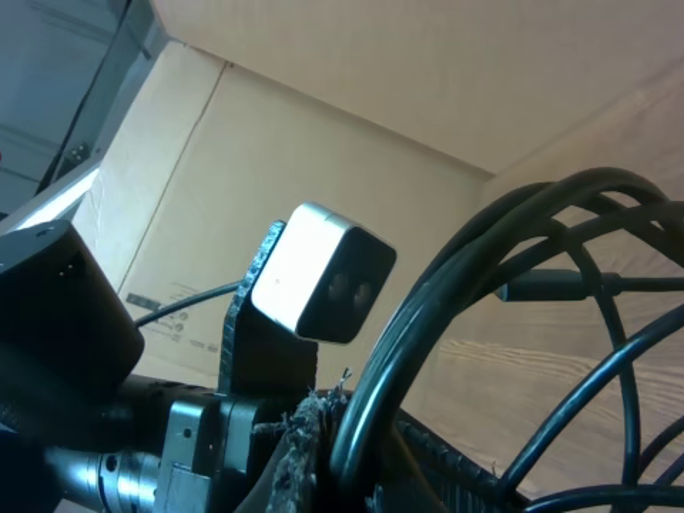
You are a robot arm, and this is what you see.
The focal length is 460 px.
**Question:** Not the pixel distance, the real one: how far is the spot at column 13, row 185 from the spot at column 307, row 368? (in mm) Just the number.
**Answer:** 3819

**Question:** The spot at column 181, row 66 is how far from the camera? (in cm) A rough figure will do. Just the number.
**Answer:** 105

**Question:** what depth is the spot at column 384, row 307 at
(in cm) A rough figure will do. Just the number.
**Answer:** 103

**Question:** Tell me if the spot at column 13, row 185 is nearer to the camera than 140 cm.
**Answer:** no

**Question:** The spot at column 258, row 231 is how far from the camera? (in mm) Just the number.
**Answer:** 1018

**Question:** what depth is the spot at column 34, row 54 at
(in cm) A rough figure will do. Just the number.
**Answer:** 327

